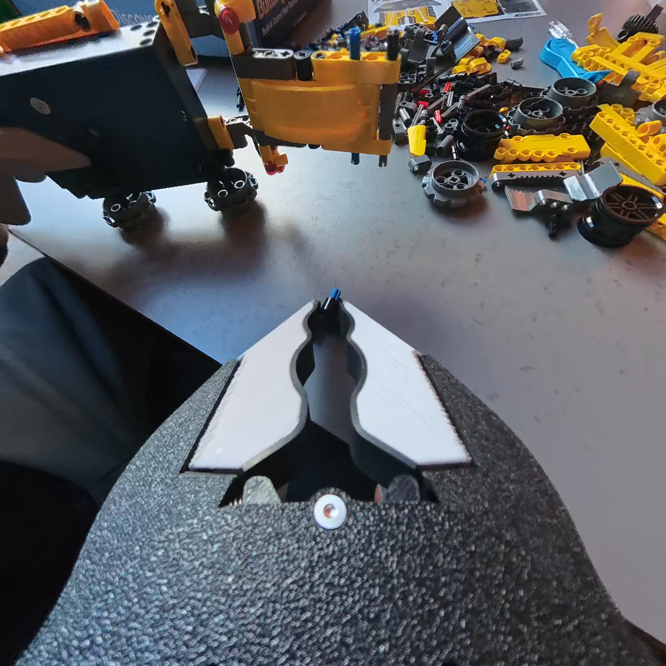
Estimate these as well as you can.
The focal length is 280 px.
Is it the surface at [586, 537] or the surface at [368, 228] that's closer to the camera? The surface at [586, 537] sits closer.
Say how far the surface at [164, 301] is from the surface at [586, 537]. It's about 0.243 metres.
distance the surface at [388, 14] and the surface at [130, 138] Somewhere around 0.375 metres.
